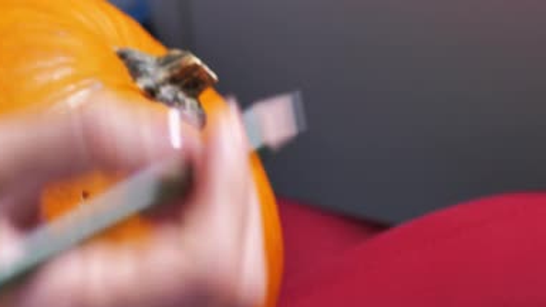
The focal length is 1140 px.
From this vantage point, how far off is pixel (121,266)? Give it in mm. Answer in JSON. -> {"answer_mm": 255}
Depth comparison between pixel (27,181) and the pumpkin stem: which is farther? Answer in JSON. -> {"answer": "pumpkin stem"}
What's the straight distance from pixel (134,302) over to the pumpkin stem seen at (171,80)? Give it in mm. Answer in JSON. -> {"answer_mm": 169}
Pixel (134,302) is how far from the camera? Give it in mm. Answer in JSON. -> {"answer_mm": 254}
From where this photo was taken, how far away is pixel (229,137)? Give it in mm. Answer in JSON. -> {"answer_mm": 270}
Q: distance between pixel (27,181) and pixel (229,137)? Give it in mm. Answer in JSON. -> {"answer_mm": 50}
